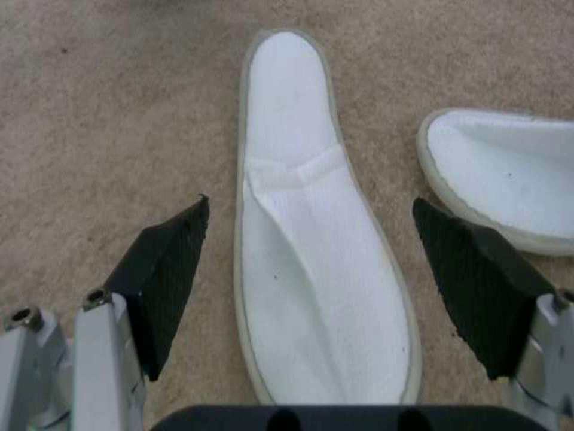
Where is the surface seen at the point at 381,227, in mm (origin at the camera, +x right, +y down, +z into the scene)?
(72, 7, 219)

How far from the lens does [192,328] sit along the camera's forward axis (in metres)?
0.192

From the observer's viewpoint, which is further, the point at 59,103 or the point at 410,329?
the point at 59,103

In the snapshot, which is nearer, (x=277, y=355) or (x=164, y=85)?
(x=277, y=355)

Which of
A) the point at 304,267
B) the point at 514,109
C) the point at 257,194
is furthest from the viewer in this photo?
the point at 514,109

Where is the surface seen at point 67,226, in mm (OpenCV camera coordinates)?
(-179, 7, 230)

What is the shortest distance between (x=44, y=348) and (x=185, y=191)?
177 mm

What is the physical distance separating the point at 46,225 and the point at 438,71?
0.383 metres

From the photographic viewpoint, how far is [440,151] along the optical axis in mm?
223

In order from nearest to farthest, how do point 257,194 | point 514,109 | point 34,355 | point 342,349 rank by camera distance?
1. point 34,355
2. point 342,349
3. point 257,194
4. point 514,109

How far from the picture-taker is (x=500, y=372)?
0.083m

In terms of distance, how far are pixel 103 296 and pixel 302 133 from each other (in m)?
0.177

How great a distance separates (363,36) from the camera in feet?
1.082

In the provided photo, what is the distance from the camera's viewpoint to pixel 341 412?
0.051 m

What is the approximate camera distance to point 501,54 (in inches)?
12.20

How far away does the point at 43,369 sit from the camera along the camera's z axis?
7.0 centimetres

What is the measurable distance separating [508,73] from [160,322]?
0.369m

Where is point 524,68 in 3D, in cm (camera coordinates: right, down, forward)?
(25.2, -11.7, 29.9)

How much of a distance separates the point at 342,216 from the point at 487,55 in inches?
10.04

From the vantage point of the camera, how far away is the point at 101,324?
6.8cm

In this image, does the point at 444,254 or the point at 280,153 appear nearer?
the point at 444,254

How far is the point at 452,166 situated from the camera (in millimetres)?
217

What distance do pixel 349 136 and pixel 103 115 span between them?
244mm
